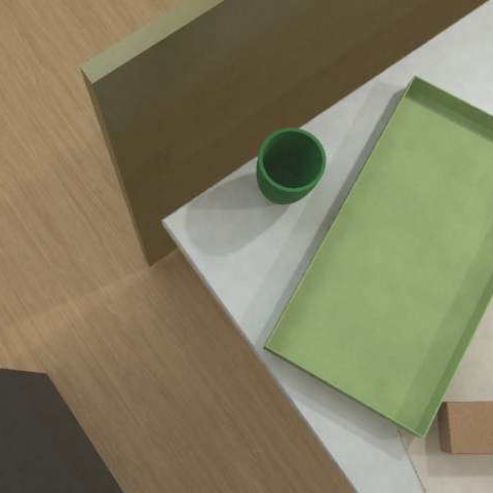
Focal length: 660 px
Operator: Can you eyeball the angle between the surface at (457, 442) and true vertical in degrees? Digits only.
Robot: 90
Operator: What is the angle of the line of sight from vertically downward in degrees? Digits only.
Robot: 13
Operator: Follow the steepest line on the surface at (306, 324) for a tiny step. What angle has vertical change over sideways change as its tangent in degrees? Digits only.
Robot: 0
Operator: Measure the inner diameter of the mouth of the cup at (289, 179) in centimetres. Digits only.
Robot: 6.6
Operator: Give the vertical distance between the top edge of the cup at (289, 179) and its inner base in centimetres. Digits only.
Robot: 9.2
